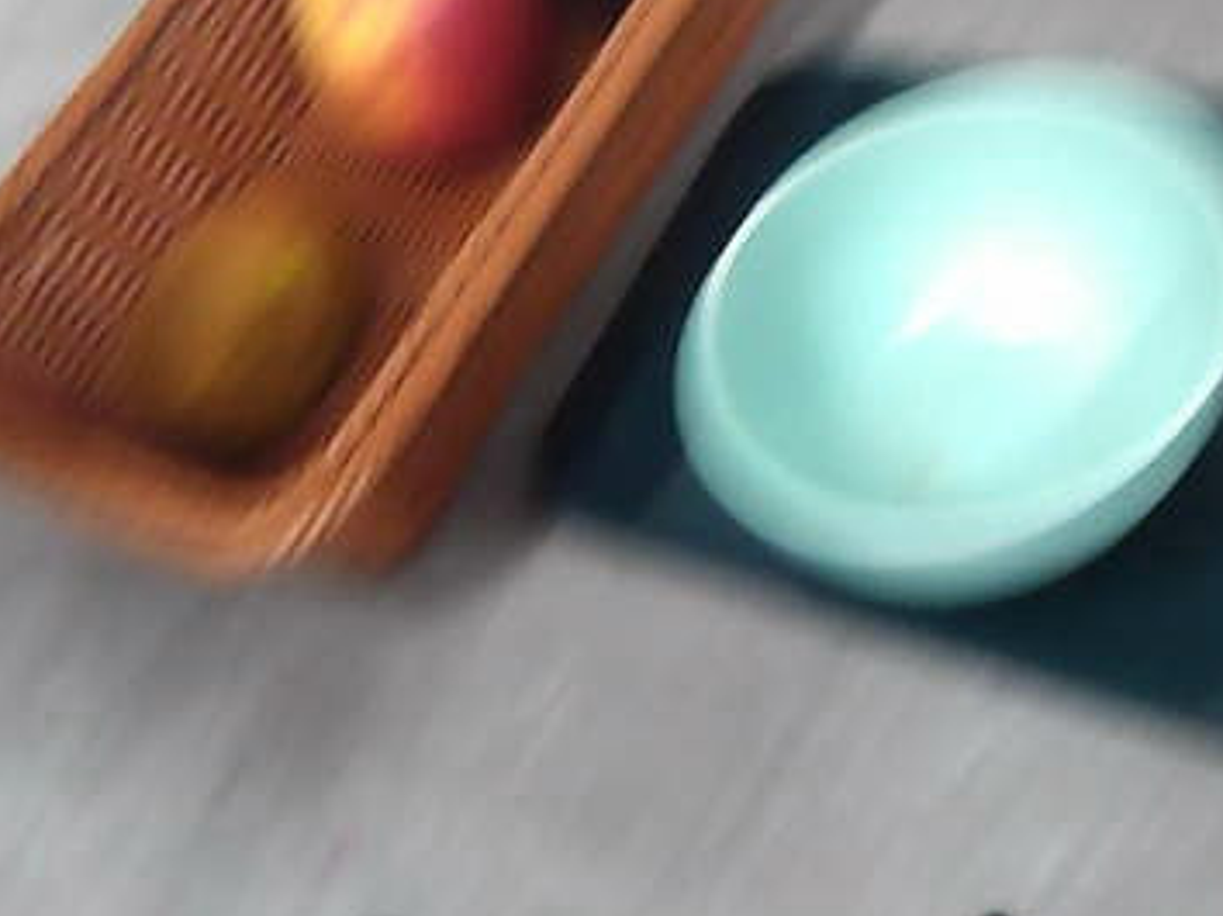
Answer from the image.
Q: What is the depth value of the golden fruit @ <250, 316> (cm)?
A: approx. 43.1 centimetres
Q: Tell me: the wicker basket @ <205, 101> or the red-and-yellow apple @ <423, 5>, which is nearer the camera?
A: the red-and-yellow apple
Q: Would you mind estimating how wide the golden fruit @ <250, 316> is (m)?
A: approx. 0.058 metres
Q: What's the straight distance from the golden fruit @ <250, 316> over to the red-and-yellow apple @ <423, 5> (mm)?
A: approx. 100 millimetres
